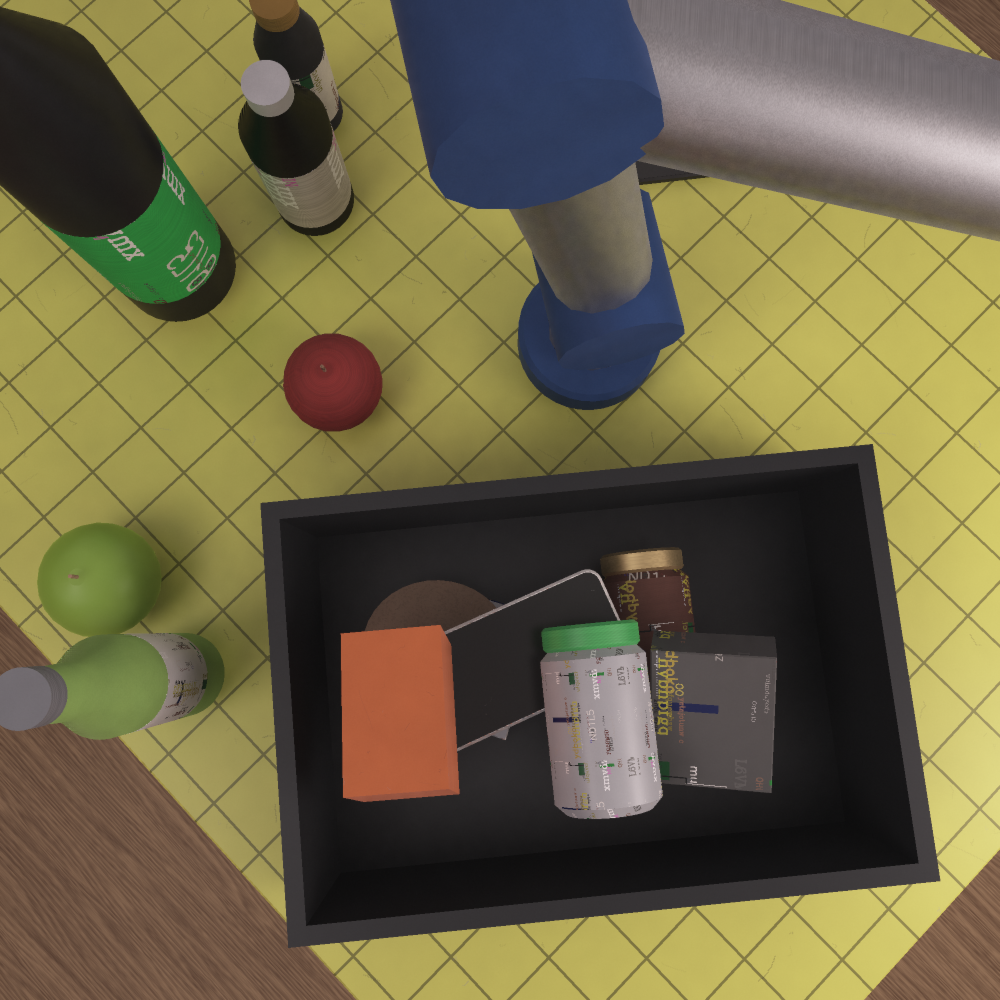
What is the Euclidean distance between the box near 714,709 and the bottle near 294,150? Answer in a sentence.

Measured point to point, the box near 714,709 and the bottle near 294,150 are 44cm apart.

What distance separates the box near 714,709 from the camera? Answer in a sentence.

The distance between the lens and the box near 714,709 is 56cm.

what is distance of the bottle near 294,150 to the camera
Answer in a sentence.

By my estimate, the bottle near 294,150 is 60cm from the camera.

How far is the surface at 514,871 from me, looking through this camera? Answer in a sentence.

The camera sees the surface at 514,871 at a depth of 61cm.

